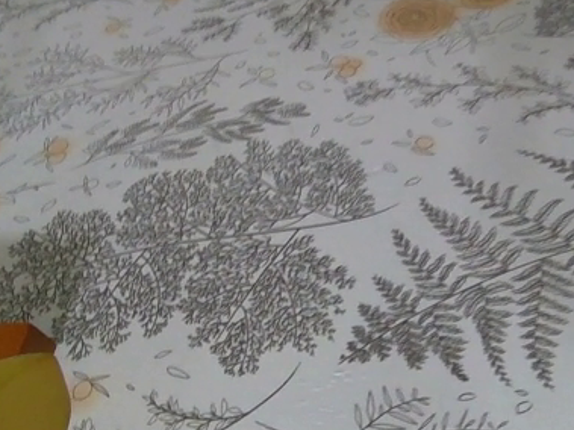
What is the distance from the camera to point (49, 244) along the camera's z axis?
0.259 m

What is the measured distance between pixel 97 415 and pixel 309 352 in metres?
0.072

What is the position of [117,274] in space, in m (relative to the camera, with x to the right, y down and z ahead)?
(-0.065, 0.023, 0.241)

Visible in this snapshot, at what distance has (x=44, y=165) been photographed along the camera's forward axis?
0.954ft

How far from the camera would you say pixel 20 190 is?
0.284 m

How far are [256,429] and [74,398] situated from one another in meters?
0.066

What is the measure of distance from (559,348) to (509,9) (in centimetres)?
18.6

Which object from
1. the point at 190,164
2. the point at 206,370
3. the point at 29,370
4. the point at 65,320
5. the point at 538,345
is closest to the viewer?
the point at 29,370

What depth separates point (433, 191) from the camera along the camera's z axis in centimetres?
23.0

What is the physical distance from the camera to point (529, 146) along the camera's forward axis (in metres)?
0.233

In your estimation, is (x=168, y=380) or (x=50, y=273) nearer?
(x=168, y=380)

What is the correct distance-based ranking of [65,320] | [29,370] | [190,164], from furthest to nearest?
[190,164] → [65,320] → [29,370]

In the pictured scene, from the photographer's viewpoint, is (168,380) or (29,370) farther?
(168,380)

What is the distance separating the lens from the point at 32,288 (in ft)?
0.808

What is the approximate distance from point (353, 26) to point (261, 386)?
0.196m

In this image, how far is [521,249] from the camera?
20.7cm

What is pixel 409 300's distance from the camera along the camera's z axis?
0.205 meters

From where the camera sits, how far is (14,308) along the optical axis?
242mm

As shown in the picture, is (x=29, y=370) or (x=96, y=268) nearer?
(x=29, y=370)

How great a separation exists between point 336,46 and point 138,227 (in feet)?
0.446

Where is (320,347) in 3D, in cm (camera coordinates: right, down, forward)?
(1.2, 4.4, 20.3)

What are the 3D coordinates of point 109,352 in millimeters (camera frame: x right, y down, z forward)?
(-62, 48, 220)

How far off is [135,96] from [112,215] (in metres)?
0.078
